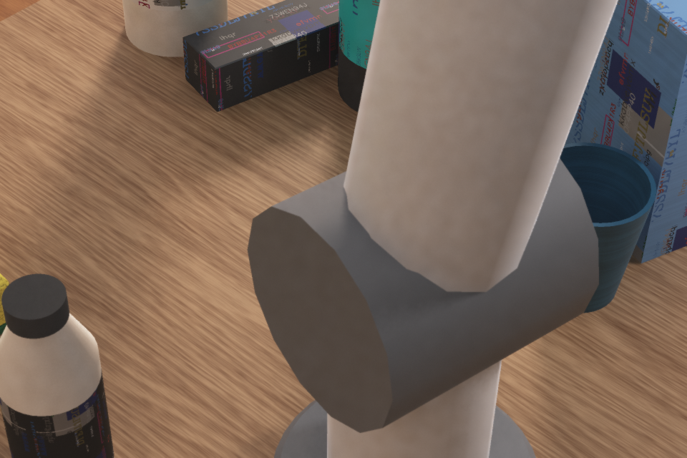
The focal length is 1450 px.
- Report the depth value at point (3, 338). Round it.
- around 69 centimetres
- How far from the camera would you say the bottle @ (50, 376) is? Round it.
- around 69 centimetres
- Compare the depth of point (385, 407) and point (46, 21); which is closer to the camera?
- point (385, 407)
